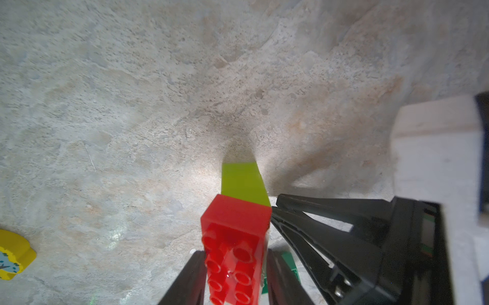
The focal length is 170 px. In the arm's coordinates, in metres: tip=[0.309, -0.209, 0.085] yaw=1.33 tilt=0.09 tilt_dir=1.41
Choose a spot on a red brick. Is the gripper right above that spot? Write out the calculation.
Red brick: at (235, 238)
Where the gripper would land: (238, 256)
Offset right in the picture ≈ -0.001 m
Offset up in the picture ≈ 0.022 m
Picture right, in the arm's axes = (cos(yaw), sin(yaw)) = (cos(1.33), sin(1.33)) = (0.238, 0.971)
Picture up, in the arm's axes = (-sin(yaw), cos(yaw)) = (-0.971, 0.238)
Move = offset right × picture right + offset up × picture up = -0.001 × (0.238, 0.971) + 0.022 × (-0.971, 0.238) = (-0.022, 0.004) m
Goal = tip + move = (0.309, -0.209) + (-0.022, 0.004) = (0.287, -0.205) m
Distance to move = √((-0.022)² + 0.004²) = 0.022 m
Lined up (within 0.02 m)? 0.022 ≥ 0.02, so no
